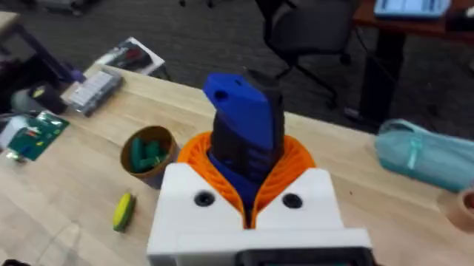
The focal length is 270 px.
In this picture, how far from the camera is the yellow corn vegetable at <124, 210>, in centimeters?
65.5 cm.
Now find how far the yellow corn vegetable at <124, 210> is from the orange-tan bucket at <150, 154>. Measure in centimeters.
15.0 cm.
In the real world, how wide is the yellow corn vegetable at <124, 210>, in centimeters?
4.2 cm.
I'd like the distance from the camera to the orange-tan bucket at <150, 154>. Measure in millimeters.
706 mm.
